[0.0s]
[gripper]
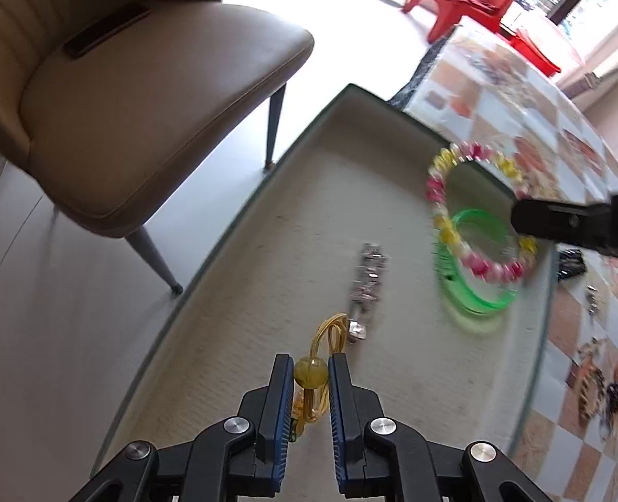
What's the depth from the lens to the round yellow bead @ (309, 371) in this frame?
4.6in
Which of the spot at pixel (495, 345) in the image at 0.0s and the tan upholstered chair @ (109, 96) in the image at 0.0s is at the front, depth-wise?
the spot at pixel (495, 345) in the image at 0.0s
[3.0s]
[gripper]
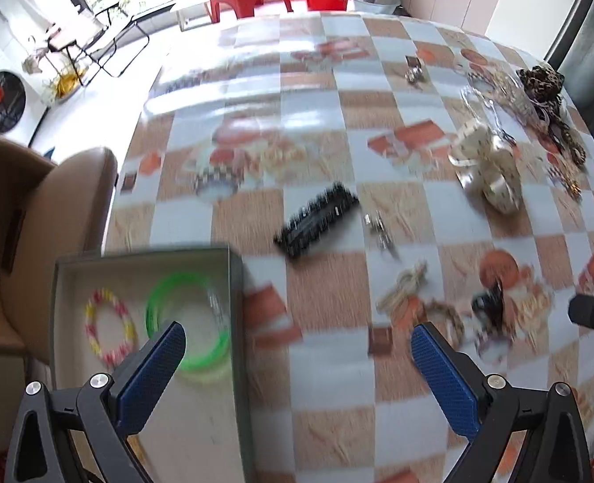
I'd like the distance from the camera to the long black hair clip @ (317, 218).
8.9in
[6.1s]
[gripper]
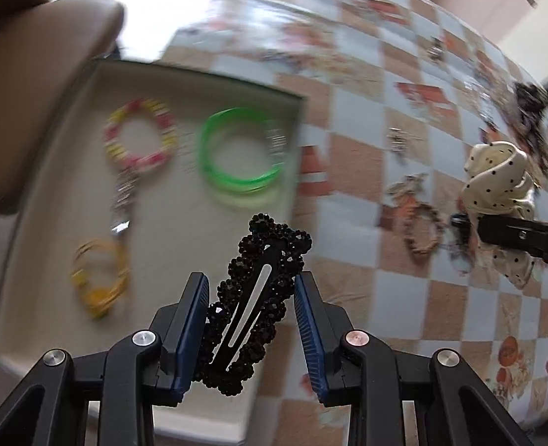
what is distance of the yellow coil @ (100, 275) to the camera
8.4in
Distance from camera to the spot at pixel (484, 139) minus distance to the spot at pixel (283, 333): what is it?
4.9in
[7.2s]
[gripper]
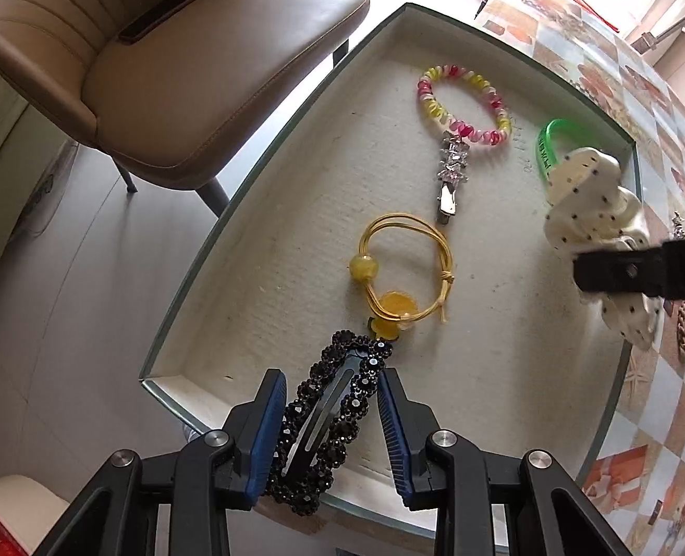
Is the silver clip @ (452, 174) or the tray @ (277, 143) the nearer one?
the tray
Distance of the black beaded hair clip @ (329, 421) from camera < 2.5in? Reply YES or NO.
NO
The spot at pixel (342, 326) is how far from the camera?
5.8in
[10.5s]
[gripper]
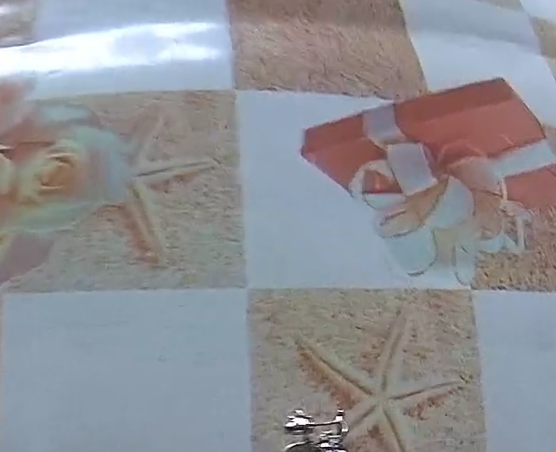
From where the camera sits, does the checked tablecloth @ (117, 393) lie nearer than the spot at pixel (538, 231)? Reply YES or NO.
YES
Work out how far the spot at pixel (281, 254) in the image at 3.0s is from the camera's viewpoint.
8.9in
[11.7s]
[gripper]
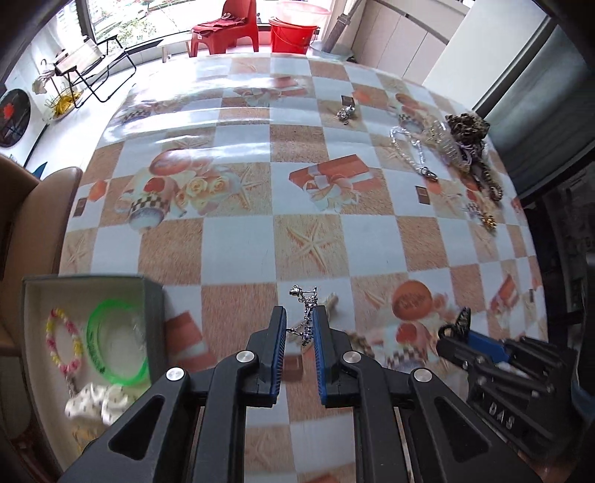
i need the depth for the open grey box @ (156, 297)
6.3in
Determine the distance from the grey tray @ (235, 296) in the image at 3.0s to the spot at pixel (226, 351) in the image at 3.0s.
1.8in
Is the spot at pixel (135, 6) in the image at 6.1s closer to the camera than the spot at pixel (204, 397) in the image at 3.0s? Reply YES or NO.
NO
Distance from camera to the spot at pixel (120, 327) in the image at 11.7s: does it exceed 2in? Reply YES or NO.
YES
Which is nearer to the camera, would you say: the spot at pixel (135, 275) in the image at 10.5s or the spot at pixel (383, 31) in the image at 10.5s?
the spot at pixel (135, 275) in the image at 10.5s
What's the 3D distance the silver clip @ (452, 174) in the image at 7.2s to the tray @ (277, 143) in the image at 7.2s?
3.6in
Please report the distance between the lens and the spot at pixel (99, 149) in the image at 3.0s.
18.2in
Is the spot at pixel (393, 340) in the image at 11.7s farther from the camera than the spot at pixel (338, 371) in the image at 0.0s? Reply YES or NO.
YES
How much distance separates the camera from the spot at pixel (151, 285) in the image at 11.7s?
6.1in
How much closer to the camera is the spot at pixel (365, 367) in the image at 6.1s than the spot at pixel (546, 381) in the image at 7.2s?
3.1in
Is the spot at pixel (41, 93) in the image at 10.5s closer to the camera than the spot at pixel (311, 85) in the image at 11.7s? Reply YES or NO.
YES
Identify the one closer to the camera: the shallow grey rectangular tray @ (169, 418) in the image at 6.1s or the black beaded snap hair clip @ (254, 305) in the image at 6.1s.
the black beaded snap hair clip
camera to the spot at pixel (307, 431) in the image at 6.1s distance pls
8.7in
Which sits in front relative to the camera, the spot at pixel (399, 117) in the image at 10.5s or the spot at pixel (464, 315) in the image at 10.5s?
the spot at pixel (464, 315) in the image at 10.5s
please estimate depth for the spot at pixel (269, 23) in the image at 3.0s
13.1in
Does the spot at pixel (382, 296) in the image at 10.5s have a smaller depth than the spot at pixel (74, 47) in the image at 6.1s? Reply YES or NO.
YES
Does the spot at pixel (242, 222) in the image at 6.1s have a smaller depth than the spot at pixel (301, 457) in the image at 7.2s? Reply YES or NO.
NO
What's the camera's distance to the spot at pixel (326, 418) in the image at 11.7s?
6.5in
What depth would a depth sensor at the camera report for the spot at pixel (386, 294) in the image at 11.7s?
8.2in
